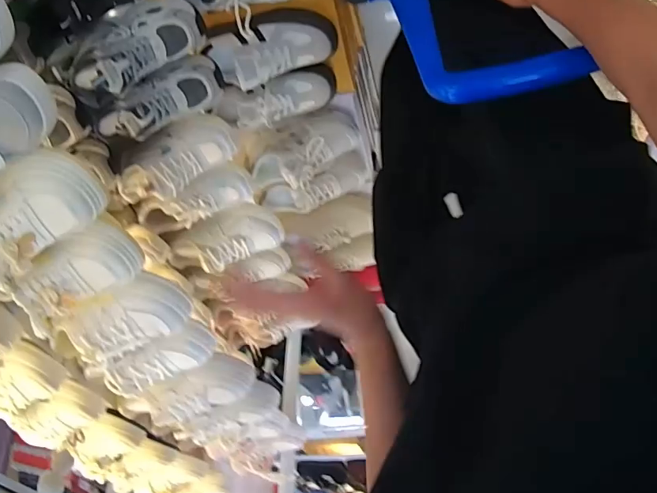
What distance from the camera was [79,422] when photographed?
0.686 metres

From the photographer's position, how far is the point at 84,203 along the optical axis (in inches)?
18.46

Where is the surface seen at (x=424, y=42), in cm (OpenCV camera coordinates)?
(9.9, -21.2, 47.4)

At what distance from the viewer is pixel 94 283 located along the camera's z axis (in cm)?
53.2

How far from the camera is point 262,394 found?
2.665 ft

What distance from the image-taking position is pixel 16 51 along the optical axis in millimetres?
515

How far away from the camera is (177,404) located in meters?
0.737

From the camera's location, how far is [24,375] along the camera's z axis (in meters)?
0.595

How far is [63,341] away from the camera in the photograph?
636 mm

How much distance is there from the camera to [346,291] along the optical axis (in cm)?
48.8
